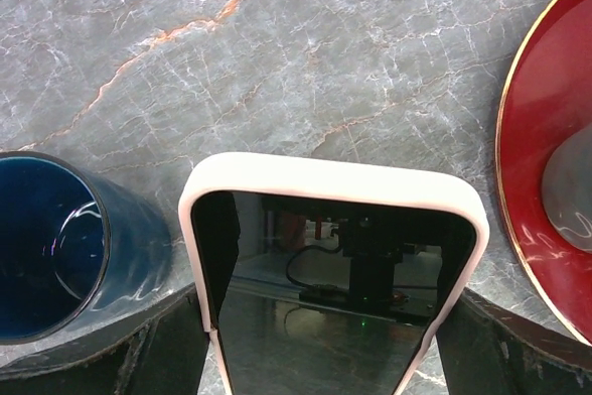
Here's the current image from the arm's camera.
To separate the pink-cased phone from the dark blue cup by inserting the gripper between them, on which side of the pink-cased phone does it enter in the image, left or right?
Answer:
left
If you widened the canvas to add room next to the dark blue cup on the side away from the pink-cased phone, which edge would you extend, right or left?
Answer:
left
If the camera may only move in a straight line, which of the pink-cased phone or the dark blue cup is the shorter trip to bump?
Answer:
the pink-cased phone
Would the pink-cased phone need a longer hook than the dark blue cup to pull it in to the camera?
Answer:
no
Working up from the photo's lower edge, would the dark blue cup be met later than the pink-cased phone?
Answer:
no
